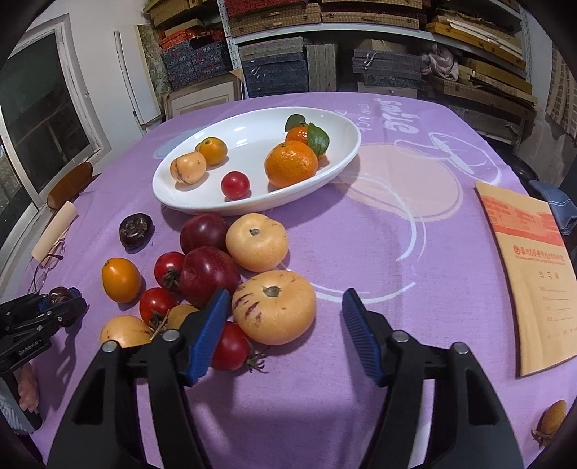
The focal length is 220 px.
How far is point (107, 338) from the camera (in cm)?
9.5
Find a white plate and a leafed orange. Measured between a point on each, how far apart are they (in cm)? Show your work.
White plate: pixel (249, 135), depth ≈ 32.0 cm
Leafed orange: pixel (291, 162), depth ≈ 17.8 cm
Difference in the image plane ≈ 11.5 cm
Depth difference = 32.0 - 17.8 = 14.2 cm
Total distance = sqrt(difference in the image plane^2 + depth difference^2) = sqrt(11.5^2 + 14.2^2) = 18.3 cm
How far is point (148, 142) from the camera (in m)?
0.500
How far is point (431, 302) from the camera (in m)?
0.122
